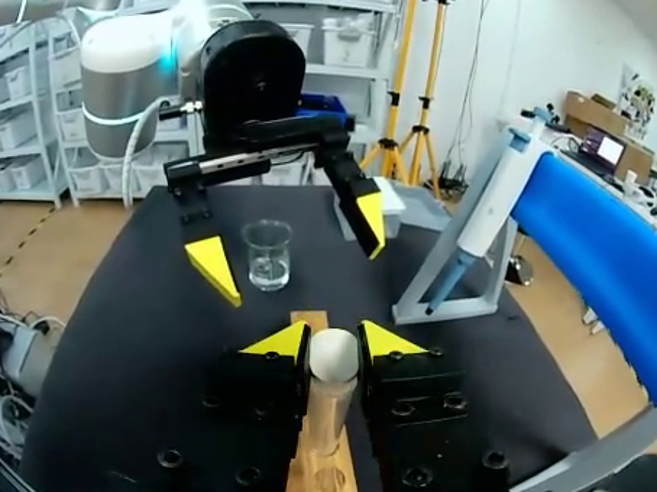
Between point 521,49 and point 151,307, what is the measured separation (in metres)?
3.04

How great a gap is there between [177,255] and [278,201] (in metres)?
0.25

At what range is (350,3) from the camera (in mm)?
1278

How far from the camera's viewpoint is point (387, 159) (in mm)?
1784

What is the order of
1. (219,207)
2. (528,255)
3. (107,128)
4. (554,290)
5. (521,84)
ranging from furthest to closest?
(521,84) > (528,255) > (554,290) > (219,207) > (107,128)

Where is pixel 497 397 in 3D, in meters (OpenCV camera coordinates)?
(0.203, 0.192, 0.300)

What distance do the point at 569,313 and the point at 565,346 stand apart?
29.6 cm

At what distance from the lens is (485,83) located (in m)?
2.06

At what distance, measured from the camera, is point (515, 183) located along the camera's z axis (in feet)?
0.72

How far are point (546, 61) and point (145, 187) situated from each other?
3.56m

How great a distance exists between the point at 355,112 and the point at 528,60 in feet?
5.72

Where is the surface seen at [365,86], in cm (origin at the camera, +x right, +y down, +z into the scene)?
(27.3, -118.4, 204.2)

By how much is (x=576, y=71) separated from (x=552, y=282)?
2.32m

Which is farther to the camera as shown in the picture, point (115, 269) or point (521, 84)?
point (521, 84)

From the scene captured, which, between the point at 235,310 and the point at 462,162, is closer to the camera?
the point at 235,310

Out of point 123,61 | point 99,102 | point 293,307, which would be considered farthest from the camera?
point 293,307

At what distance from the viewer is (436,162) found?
8.160 feet

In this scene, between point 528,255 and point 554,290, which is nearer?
point 554,290

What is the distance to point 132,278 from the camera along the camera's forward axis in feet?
1.34

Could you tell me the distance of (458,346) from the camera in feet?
1.20

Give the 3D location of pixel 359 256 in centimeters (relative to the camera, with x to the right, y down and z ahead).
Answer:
(5.2, 1.8, 50.9)

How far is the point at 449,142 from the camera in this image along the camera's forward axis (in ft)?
7.78

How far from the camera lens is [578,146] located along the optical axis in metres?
1.51
